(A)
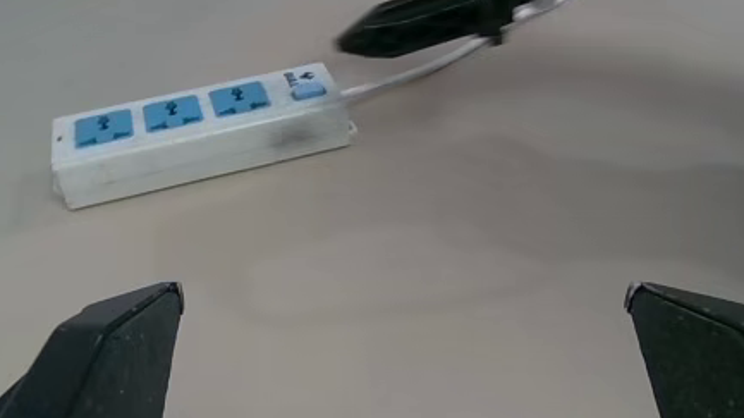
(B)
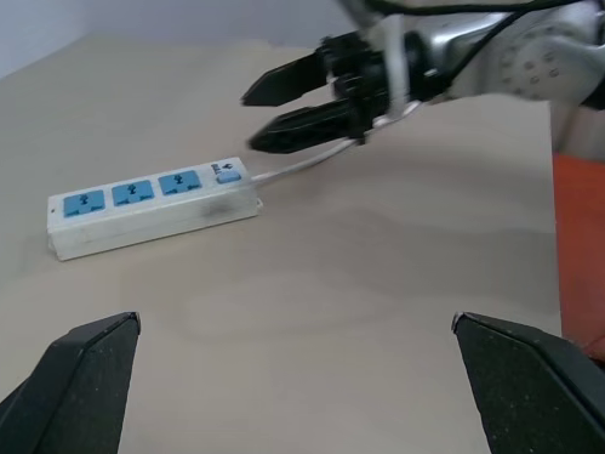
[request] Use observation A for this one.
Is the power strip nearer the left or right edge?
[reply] Left
